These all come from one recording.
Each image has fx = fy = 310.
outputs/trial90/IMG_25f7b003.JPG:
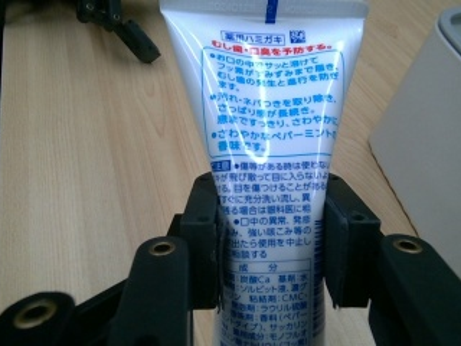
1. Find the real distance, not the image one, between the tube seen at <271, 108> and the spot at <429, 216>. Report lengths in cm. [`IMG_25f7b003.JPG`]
18.6
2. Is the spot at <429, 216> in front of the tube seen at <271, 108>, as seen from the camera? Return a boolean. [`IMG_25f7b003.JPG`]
false
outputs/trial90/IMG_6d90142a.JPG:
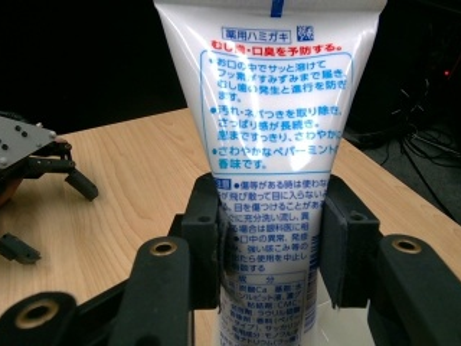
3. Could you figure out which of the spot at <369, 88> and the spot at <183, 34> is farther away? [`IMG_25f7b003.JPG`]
spot at <369, 88>
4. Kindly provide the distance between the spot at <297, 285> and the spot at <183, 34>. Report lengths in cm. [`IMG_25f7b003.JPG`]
7.1
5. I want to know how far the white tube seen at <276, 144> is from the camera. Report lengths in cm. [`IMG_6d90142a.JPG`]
7.8
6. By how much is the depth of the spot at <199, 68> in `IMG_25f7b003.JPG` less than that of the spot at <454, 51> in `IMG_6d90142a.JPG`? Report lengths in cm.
151.6
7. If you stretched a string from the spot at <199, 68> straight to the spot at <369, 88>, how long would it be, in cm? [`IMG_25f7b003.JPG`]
27.8
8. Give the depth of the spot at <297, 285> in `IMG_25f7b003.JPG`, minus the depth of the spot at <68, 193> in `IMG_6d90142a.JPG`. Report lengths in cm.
-31.5
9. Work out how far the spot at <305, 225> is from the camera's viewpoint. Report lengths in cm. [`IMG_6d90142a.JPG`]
8.3
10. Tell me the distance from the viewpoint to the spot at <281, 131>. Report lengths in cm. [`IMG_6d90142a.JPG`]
7.8
